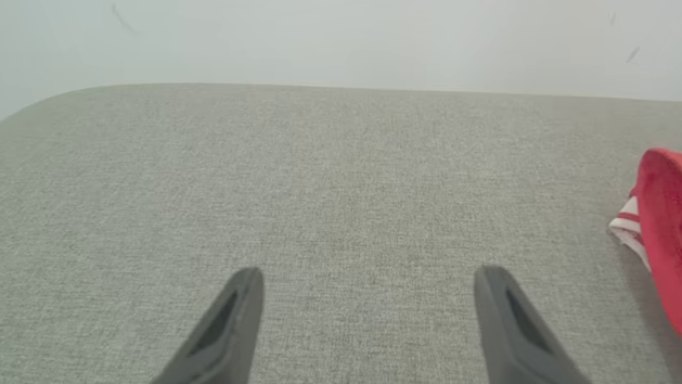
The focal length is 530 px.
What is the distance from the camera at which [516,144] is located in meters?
0.355

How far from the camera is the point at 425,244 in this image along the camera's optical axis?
0.847 ft

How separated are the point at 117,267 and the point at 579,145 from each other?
0.955 ft

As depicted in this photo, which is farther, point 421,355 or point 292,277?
point 292,277

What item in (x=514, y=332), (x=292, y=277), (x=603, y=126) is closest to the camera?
(x=514, y=332)

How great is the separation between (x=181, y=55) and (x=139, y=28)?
5.5 centimetres

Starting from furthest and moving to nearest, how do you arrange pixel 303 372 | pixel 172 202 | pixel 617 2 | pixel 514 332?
pixel 617 2 → pixel 172 202 → pixel 303 372 → pixel 514 332

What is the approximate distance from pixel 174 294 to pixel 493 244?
15.4 cm

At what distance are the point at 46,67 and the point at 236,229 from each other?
1.776 feet

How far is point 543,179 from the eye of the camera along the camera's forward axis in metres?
0.308

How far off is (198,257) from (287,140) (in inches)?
5.14

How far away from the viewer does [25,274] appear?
0.842 ft

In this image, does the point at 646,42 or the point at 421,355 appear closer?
the point at 421,355

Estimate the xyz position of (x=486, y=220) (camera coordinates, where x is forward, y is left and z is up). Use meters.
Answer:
(0.274, -0.077, -0.015)

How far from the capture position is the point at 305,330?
21.7cm

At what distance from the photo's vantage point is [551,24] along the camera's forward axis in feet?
2.022

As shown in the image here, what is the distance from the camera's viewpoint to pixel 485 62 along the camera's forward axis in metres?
0.641

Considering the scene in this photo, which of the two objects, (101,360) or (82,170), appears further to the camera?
(82,170)

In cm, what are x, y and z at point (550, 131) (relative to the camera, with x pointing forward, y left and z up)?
(37.2, -14.8, 4.2)

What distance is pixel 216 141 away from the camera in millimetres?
371

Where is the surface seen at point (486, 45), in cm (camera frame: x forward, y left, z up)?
(63.2, -17.0, 16.9)

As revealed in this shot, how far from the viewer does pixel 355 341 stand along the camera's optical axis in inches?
8.29

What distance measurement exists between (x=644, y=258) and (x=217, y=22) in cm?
54.5
